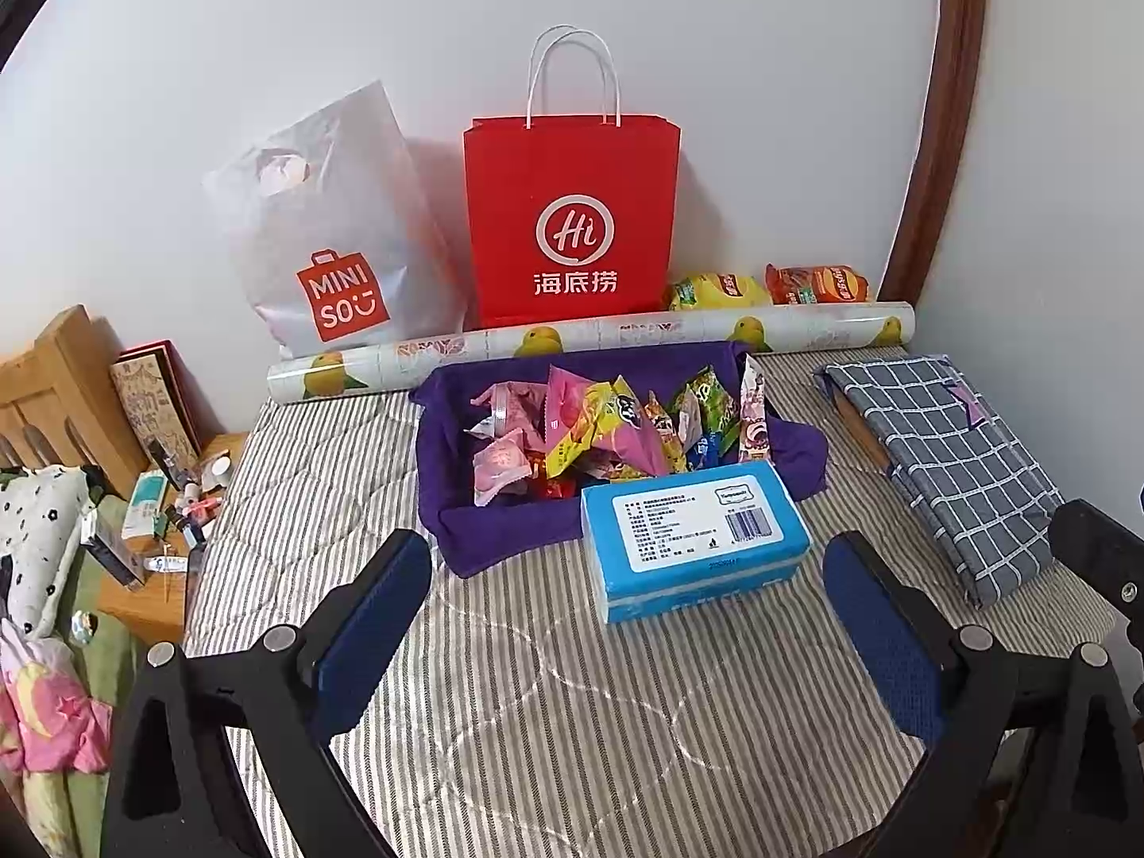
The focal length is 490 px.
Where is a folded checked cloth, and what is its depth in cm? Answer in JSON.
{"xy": [947, 458], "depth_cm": 44.3}
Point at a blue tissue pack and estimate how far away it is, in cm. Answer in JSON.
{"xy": [693, 538], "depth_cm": 32.6}
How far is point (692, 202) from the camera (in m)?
0.632
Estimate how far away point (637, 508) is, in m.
0.343
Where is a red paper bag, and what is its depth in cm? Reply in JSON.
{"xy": [573, 220], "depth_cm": 49.7}
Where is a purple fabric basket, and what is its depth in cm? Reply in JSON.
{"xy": [510, 546], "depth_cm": 36.6}
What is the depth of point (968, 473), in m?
0.431
